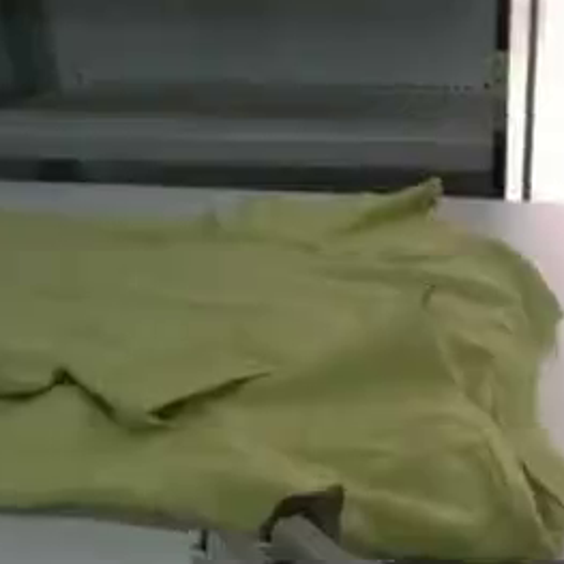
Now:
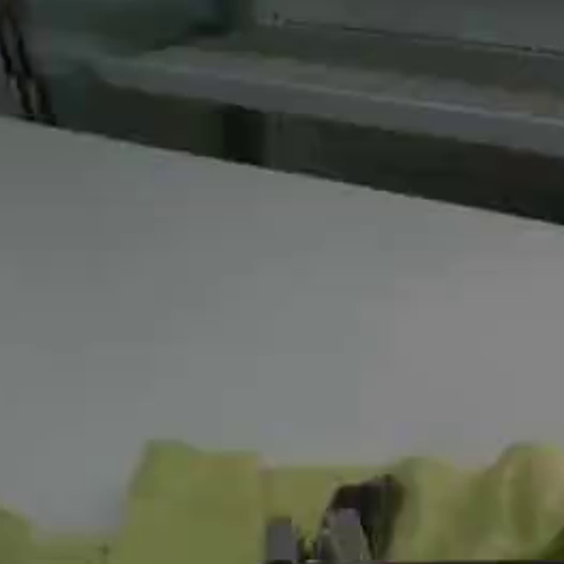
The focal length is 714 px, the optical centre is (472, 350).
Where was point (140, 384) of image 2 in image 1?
[11, 311]
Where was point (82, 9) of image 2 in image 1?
out of view
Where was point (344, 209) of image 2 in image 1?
[157, 202]
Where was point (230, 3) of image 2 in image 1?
[32, 71]
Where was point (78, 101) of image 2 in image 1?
out of view
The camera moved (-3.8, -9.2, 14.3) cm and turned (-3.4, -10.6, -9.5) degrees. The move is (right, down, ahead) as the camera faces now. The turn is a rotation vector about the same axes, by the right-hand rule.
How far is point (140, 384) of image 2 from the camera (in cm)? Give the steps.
In image 1: (11, 311)
Lens distortion: small
Without the rotation = (11, 311) rotated by (3.4, 10.6, 9.5) degrees = (191, 215)
Parallax in y = 215 - 384 = -169 px
Pixels from centre = 215 - 350 = -135 px
Depth = (focal length × move down - pixels from centre × move ahead) / parallax = (714 × (-9.2) - (-135) × 14.3) / (-169) = (-6568.8 - (-1930.5)) / (-169) = -4638.3 / (-169) = 27.4 cm
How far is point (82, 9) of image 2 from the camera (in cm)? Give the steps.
In image 1: out of view, so can't triangulate
Estimated depth ≈ 100.4 cm
